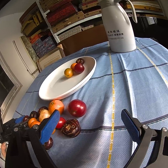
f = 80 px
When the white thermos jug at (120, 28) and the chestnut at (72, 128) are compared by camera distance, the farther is the white thermos jug.
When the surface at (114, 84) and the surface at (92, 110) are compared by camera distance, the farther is the surface at (114, 84).
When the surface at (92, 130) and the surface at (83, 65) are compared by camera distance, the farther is the surface at (83, 65).
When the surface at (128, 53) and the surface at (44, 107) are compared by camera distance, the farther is the surface at (128, 53).
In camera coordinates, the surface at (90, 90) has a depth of nine inches.
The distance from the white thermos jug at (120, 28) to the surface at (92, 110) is thirteen inches.
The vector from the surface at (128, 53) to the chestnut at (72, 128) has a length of fourteen inches.
